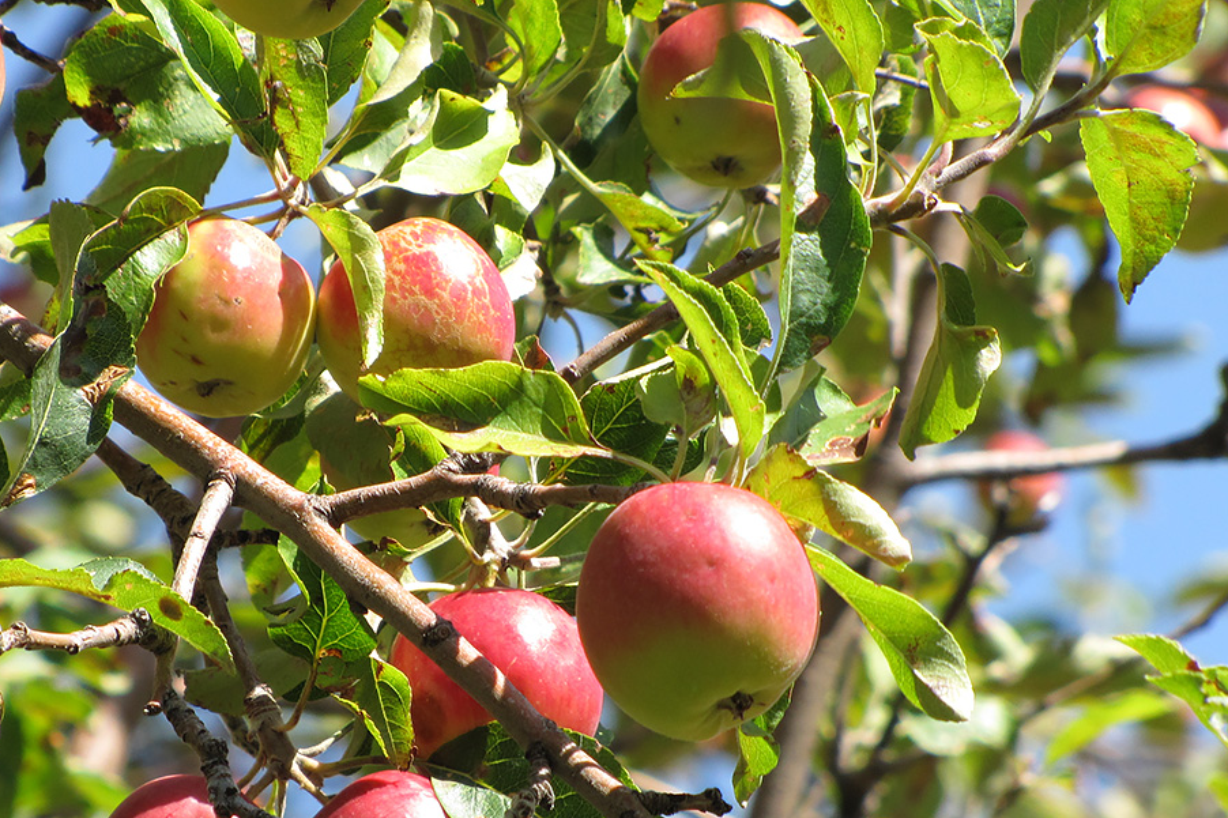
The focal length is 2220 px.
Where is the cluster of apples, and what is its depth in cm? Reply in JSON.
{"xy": [278, 316], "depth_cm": 64.0}
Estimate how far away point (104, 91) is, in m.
0.661
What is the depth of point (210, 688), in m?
0.681
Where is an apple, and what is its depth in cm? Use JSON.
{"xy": [696, 606], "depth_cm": 56.0}
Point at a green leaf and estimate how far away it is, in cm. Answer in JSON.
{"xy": [813, 211], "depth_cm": 61.3}
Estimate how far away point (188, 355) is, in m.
0.638
